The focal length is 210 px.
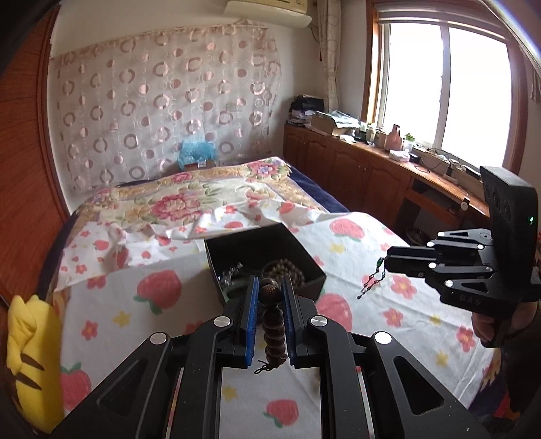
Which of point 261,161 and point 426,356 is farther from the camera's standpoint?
point 261,161

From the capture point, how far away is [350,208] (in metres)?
1.644

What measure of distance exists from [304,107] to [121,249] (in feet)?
6.646

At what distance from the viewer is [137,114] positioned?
4.481ft

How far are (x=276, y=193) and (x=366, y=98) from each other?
55.06 inches

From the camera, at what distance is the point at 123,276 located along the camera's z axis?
0.286 meters

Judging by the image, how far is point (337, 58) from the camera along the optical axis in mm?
1519

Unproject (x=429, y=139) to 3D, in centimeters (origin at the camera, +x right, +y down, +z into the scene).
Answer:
(134.0, -75.7, 123.9)

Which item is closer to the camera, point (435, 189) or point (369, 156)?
point (435, 189)

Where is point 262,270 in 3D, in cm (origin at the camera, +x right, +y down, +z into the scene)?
(-1.1, 6.3, 31.5)

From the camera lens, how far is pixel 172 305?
0.848ft

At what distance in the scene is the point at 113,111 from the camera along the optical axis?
1224 millimetres

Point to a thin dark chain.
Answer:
(368, 286)

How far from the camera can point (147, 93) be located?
130.6 centimetres

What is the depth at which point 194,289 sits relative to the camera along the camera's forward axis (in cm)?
28.5

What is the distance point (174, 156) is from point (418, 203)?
207.8 centimetres

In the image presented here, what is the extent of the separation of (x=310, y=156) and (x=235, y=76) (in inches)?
43.18

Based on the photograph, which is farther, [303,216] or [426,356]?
[303,216]
